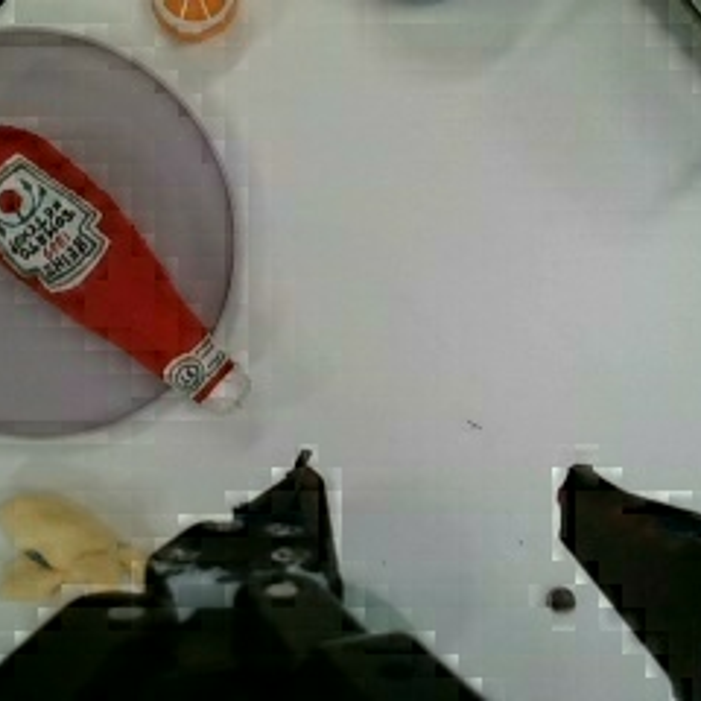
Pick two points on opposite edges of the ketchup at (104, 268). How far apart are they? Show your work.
Real span ≈ 6.2 cm
Edges: (66, 311), (136, 233)
Apparent span = √((136 - 66)² + (311 - 233)²) = 105 px
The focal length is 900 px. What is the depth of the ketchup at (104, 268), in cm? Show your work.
Distance = focal length × real span / apparent span = 900 × 6.2 / 105 = 53.1 cm
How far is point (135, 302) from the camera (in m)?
0.52
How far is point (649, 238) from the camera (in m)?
0.57
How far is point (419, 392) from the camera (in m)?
0.56
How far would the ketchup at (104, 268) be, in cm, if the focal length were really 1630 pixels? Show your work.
Distance = focal length × real span / apparent span = 1630 × 6.2 / 105 = 96.2 cm
